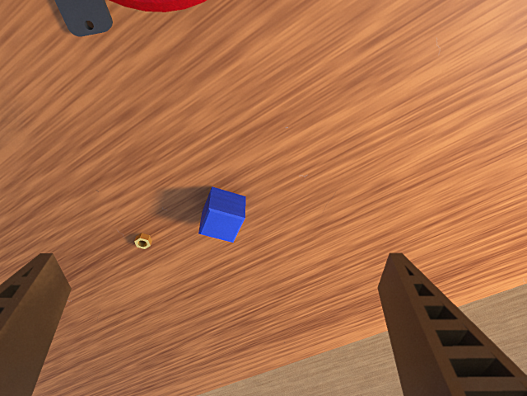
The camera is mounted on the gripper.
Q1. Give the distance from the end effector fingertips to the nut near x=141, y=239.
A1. The gap from the gripper tips to the nut near x=141, y=239 is around 15.5 centimetres.

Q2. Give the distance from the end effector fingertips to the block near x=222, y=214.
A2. The gap from the gripper tips to the block near x=222, y=214 is around 10.4 centimetres.

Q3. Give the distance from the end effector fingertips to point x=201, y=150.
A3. The gap from the gripper tips to point x=201, y=150 is around 11.5 centimetres.

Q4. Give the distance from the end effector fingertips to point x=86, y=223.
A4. The gap from the gripper tips to point x=86, y=223 is around 17.2 centimetres.

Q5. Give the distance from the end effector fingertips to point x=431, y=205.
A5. The gap from the gripper tips to point x=431, y=205 is around 17.9 centimetres.

